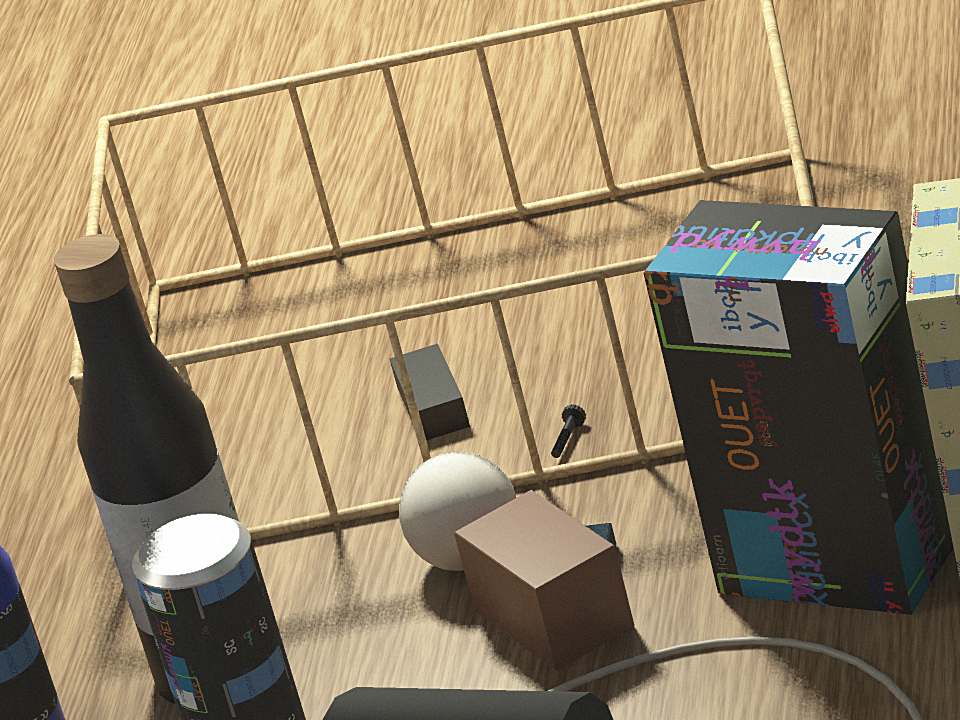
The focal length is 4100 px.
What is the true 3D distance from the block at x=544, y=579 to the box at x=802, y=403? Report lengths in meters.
approximately 0.15 meters
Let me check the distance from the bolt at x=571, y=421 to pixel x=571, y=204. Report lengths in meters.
approximately 0.23 meters
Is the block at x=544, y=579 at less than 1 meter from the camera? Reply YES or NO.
NO
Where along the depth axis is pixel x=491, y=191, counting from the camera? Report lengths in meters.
approximately 2.27 meters
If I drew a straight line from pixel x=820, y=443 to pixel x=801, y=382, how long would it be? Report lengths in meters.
approximately 0.03 meters
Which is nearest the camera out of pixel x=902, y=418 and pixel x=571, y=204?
pixel x=902, y=418
